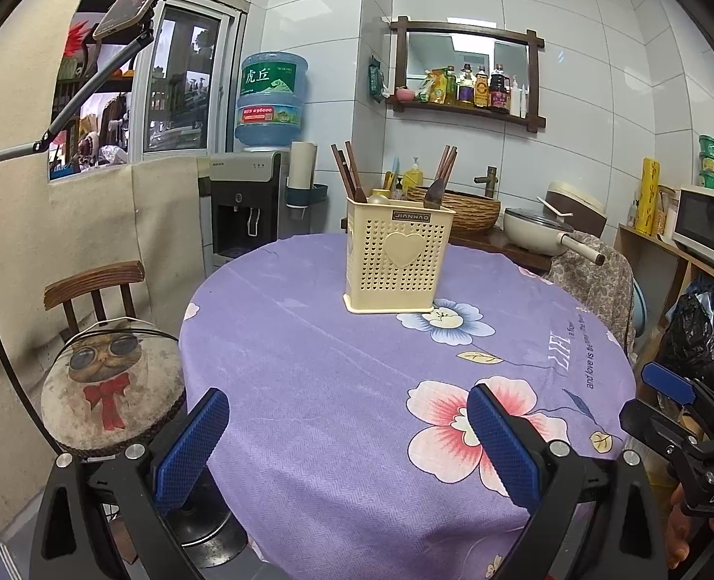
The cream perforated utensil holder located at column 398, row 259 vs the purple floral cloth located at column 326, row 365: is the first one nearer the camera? no
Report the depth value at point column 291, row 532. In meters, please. It's 0.152 meters away.
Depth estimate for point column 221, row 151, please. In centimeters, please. 108.4 centimeters.
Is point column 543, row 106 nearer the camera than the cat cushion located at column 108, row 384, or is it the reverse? The cat cushion located at column 108, row 384 is in front.
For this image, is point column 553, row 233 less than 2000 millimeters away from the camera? yes
